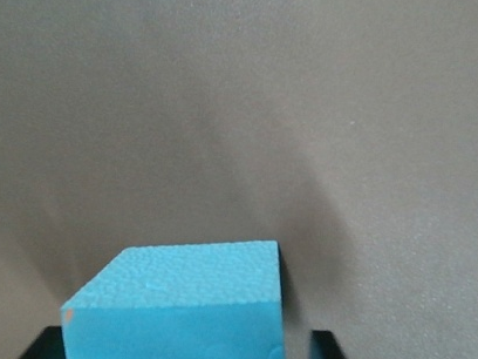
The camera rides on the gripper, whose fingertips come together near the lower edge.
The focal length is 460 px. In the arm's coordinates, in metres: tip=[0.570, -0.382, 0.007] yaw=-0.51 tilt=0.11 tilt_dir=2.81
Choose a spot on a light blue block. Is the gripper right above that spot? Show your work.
Light blue block: at (176, 356)
Spot straight below the gripper: (189, 356)
Error right in the picture: about 0.005 m (measured parallel to the ground, though from here the point appears left of the landing spot)
Error up in the picture: about 0.022 m
Picture right, in the arm's axes = (cos(yaw), sin(yaw)) = (cos(-0.51), sin(-0.51)) = (0.873, -0.488)
Picture up, in the arm's axes = (-sin(yaw), cos(yaw)) = (0.488, 0.873)
Move = error right * picture right + error up * picture up = 0.005 * (0.873, -0.488) + 0.022 * (0.488, 0.873) = (0.015, 0.017) m
New position = tip + move = (0.570, -0.382) + (0.015, 0.017) = (0.585, -0.365) m
Distance to move = sqrt(0.015^2 + 0.017^2) = 0.023 m
Lined up (within 0.02 m)? 0.023 >= 0.02, so no
